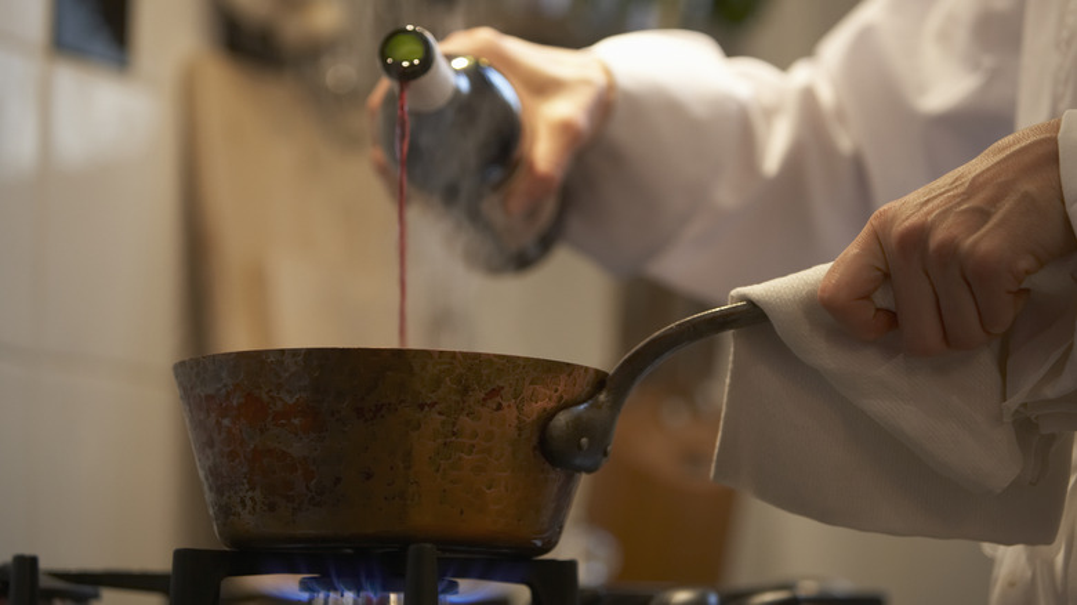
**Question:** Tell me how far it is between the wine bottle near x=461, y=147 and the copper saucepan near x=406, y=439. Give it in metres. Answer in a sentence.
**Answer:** They're about 0.266 metres apart.

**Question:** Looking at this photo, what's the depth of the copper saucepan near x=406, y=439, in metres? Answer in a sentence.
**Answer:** It's 0.800 metres away.

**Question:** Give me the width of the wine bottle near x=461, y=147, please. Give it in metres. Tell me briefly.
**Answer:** About 0.070 metres, judging by the image.

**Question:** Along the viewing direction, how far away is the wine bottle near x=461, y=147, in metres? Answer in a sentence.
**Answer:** I'd say 1.021 metres.

